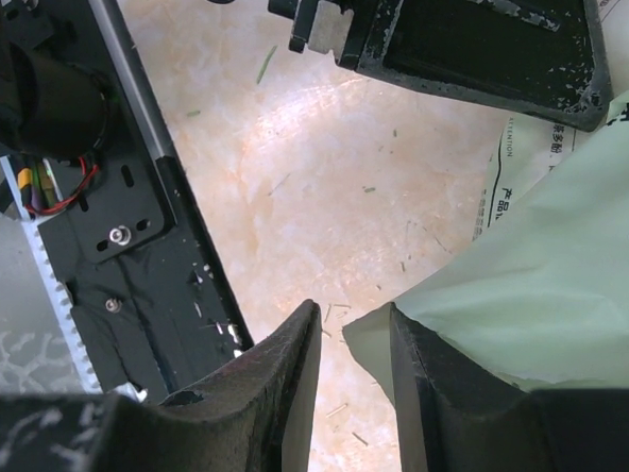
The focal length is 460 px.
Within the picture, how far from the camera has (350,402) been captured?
0.29 m

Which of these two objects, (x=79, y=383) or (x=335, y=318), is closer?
(x=335, y=318)

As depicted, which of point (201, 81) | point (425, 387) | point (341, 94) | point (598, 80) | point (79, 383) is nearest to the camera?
point (425, 387)

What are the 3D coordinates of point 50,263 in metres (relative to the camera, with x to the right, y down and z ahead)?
(-0.190, 0.020, 0.355)

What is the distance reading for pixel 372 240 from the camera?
0.28 meters

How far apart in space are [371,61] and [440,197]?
17.7 cm

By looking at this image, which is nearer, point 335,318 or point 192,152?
point 335,318

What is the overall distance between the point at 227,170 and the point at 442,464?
277 millimetres

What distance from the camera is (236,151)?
31.4cm

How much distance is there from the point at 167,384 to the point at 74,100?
193 millimetres

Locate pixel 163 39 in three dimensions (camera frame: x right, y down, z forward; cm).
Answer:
(-10.3, -13.5, 33.1)

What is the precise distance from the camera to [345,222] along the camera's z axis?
0.29m

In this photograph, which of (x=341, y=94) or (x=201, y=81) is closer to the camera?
(x=341, y=94)

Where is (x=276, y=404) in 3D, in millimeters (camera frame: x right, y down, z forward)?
(-6, 29, 79)

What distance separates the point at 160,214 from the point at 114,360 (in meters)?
0.11

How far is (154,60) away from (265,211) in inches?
5.25

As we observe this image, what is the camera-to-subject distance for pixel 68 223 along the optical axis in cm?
34.8

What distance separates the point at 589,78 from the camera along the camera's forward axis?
0.12 metres

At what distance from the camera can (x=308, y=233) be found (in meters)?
0.30

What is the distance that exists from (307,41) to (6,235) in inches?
14.38

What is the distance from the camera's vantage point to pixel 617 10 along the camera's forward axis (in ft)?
0.41

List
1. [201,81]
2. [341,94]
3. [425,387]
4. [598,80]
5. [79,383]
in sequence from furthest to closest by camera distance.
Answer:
[79,383] > [201,81] > [341,94] > [598,80] > [425,387]

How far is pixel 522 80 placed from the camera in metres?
0.12
